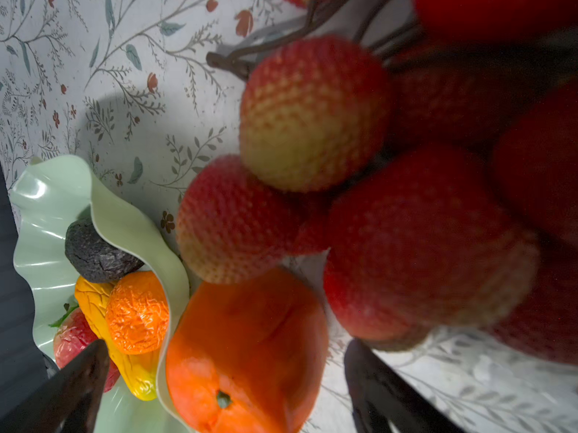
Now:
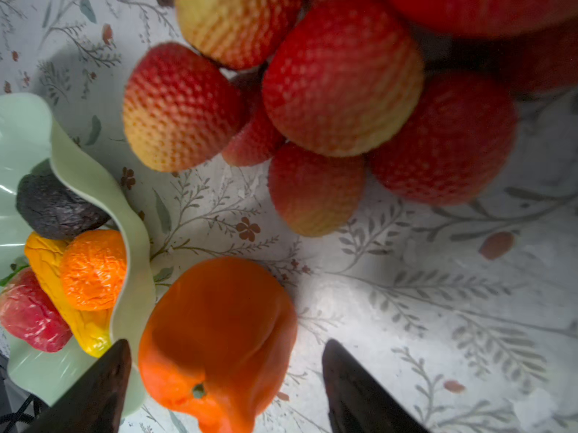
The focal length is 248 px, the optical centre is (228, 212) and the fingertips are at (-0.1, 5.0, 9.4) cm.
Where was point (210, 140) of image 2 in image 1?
[263, 267]
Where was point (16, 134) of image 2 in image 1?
[63, 189]
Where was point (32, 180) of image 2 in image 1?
[78, 229]
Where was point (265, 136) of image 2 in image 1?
[323, 241]
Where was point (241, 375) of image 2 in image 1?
out of view
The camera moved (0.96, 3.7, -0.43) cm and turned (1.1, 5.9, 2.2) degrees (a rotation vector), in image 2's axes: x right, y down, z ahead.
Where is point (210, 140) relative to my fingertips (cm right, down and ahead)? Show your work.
Same point in image 1: (263, 267)
Lens distortion: small
With the camera's turn undone = (263, 267) rotated by (-1.1, -5.9, -2.2) degrees = (239, 271)
Parallax in y = 271 − 140 = 131 px
Pixels from centre = 271 − 212 = 59 px
Depth = (focal length × move down − pixels from centre × move ahead) ÷ parallax = (248 × 3.7 − 59 × (-0.43)) ÷ 131 = (917.6 − (-25.37)) ÷ 131 = 942.97 ÷ 131 = 7.2 cm
Right of the camera = (x − centre x) × depth ÷ focal length = (210 − 228) × 7.2 ÷ 248 = -0.5 cm
Down from the camera = (y − centre y) × depth ÷ focal length = (140 − 212) × 7.2 ÷ 248 = -2.1 cm
Offset = (right, down, depth) − fingertips = (-0.5, -2.1, 7.2) − (-0.1, 5.0, 9.4) = (-0.4, -7.1, -2.2) cm
Would the fingertips close on that exact spot? no
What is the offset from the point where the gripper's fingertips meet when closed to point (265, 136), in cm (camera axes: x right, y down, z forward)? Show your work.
Same point in image 1: (323, 241)
Lens distortion: small
With the camera's turn undone = (323, 241) rotated by (-1.1, -5.9, -2.2) degrees = (296, 242)
Parallax in y = 242 − 136 = 106 px
Pixels from centre = 242 − 212 = 30 px
Depth = (focal length × move down − pixels from centre × move ahead) ÷ parallax = (248 × 3.7 − 30 × (-0.43)) ÷ 106 = (917.6 − (-12.9)) ÷ 106 = 930.5 ÷ 106 = 8.8 cm
Right of the camera ≈ 1.3 cm
Down from the camera ≈ -2.5 cm
Offset = (right, down, depth) − fingertips = (1.3, -2.5, 8.8) − (-0.1, 5.0, 9.4) = (1.4, -7.5, -0.6) cm
Would the fingertips close on that exact spot? no
